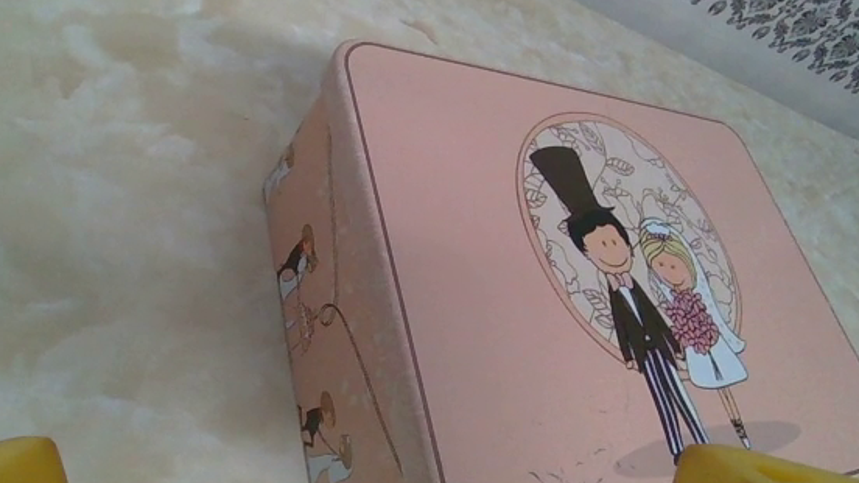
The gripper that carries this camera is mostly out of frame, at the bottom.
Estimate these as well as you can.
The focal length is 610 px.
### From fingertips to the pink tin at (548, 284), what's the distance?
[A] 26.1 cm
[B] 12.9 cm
[B]

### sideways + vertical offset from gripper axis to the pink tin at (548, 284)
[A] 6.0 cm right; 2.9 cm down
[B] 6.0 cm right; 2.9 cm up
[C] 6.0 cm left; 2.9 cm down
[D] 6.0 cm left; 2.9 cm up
[A]

